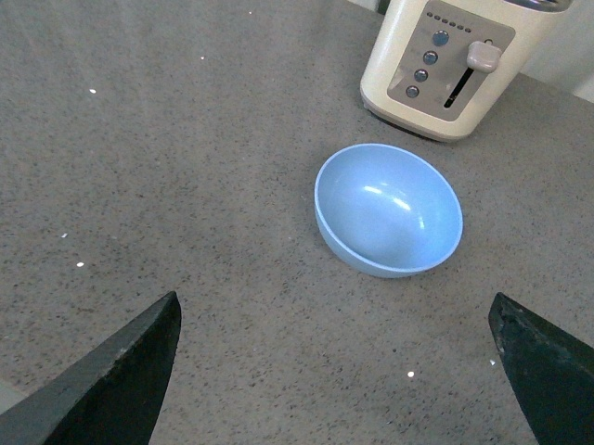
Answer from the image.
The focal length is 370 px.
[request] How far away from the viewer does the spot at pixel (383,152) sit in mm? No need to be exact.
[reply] 356
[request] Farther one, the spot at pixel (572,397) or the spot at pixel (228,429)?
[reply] spot at pixel (228,429)
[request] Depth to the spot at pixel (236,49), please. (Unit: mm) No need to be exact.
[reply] 495
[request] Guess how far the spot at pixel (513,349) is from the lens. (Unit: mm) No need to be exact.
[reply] 90
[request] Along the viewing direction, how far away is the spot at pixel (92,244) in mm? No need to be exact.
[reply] 309
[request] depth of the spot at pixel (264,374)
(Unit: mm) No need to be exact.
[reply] 277
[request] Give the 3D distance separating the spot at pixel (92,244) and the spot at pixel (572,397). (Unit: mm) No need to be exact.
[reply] 327
